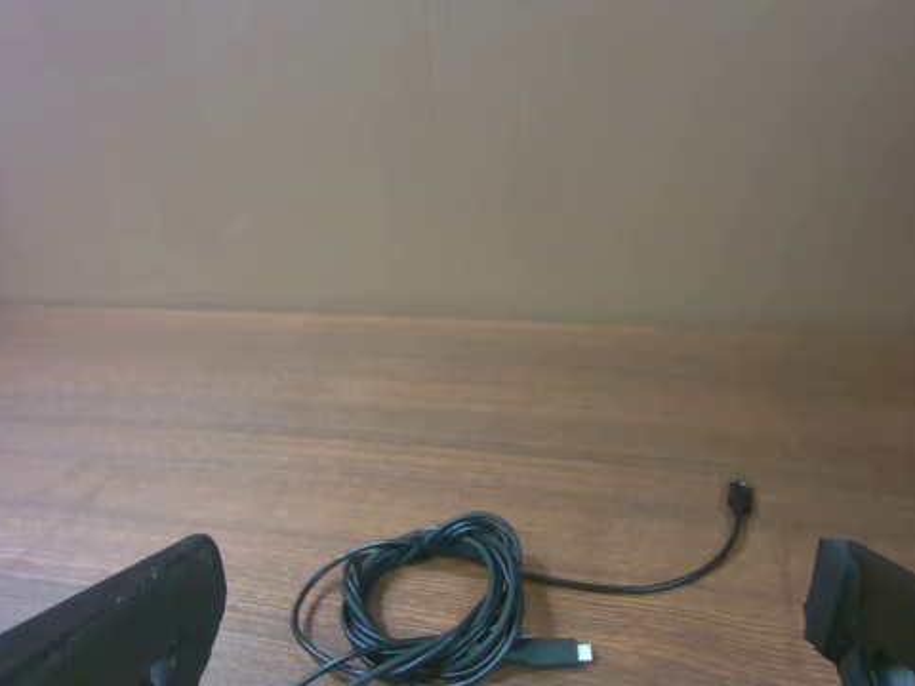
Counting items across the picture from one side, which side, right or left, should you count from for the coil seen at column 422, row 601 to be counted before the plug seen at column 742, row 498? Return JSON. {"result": "left"}
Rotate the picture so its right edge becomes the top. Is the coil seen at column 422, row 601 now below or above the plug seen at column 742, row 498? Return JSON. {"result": "below"}
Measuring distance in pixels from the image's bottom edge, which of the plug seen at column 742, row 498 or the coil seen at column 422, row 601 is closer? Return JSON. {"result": "the coil"}
